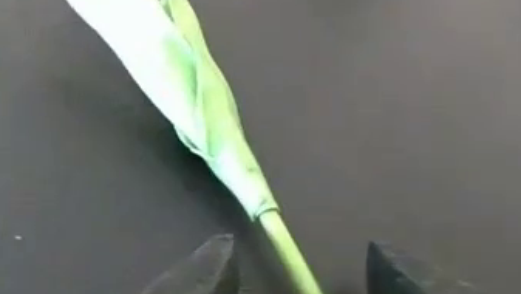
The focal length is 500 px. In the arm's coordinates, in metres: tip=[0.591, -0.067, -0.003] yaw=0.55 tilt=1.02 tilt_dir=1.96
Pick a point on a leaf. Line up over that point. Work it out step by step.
Leaf: at (150, 41)
Going straight down, the gripper lands at: (307, 263)
Gap right in the image ~ -0.040 m
Gap up in the image ~ 0.040 m
Image right, in the arm's axes = (cos(yaw), sin(yaw)) = (cos(0.55), sin(0.55)) = (0.853, 0.523)
Image up, in the arm's axes = (-sin(yaw), cos(yaw)) = (-0.523, 0.853)
Move = gap right * image right + gap up * image up = -0.040 * (0.853, 0.523) + 0.040 * (-0.523, 0.853) = (-0.055, 0.013) m
Target = tip + move = (0.591, -0.067) + (-0.055, 0.013) = (0.536, -0.054) m
Length of the move = sqrt((-0.055)**2 + 0.013**2) = 0.057 m
Already lined up (within 0.02 m)? 0.057 >= 0.02, so no
